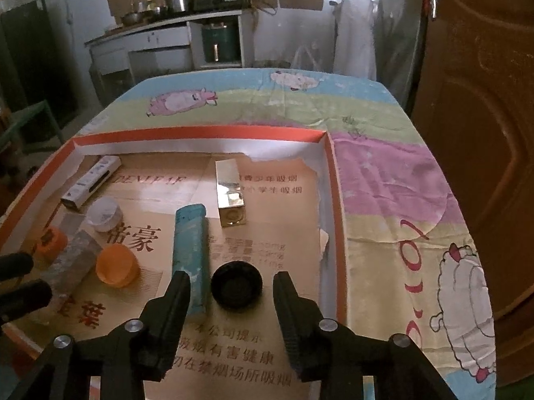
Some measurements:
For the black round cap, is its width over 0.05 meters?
No.
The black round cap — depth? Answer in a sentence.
It's 0.142 meters away.
